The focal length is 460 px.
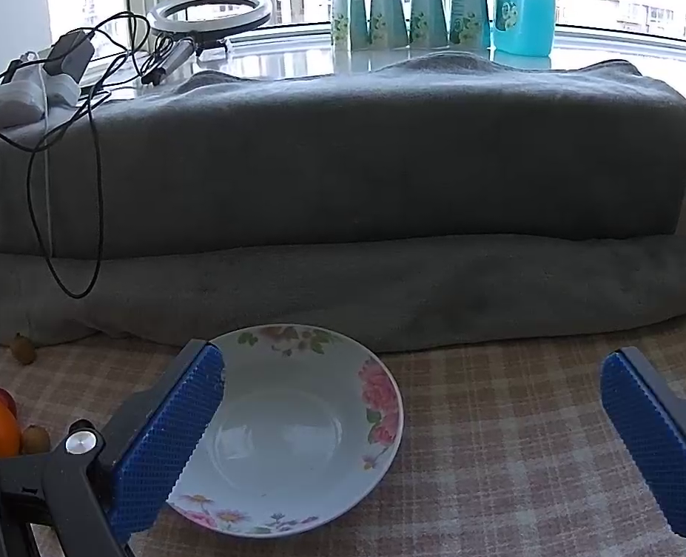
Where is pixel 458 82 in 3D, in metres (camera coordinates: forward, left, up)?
(0.321, -0.087, 0.151)

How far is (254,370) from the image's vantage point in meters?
0.345

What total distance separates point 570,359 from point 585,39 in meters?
0.891

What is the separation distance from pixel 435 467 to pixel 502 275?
16.1 cm

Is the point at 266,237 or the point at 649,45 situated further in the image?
the point at 649,45

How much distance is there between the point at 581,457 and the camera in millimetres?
260

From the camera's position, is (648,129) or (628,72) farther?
(628,72)

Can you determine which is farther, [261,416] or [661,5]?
[661,5]

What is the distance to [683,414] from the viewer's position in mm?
69

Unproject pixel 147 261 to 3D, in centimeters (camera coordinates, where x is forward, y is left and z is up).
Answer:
(38.7, 17.7, 1.1)

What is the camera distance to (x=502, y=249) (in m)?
0.350

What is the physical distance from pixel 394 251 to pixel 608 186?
19.1cm

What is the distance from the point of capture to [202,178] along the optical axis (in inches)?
14.13

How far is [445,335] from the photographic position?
36.4cm

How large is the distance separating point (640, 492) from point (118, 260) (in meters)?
0.459

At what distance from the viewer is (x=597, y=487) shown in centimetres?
23.7

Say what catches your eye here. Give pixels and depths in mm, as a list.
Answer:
- floral plate [331, 512]: 227 mm

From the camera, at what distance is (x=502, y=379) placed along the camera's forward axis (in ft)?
1.088
